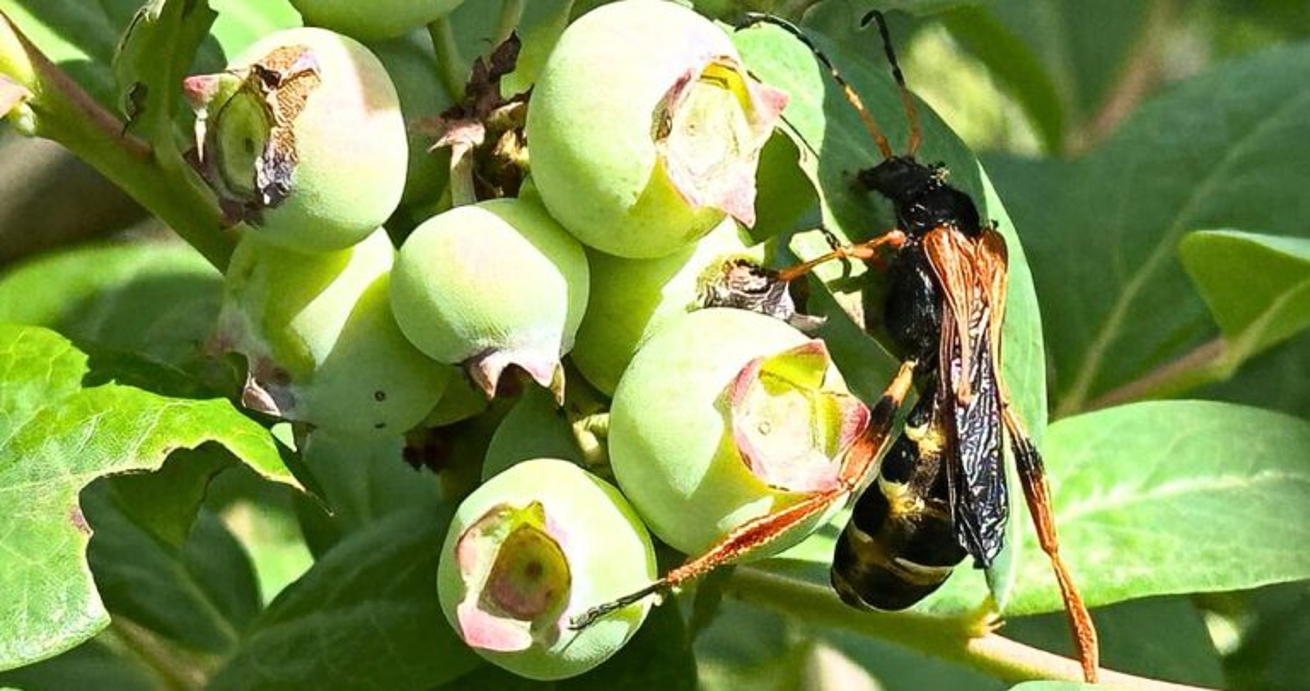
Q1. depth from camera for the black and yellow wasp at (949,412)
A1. 129 millimetres

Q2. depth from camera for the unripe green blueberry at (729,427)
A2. 103 millimetres

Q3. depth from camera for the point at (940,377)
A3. 130 millimetres

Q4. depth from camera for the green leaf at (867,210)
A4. 125 millimetres

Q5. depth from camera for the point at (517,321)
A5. 105 millimetres

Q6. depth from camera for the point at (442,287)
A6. 105 millimetres

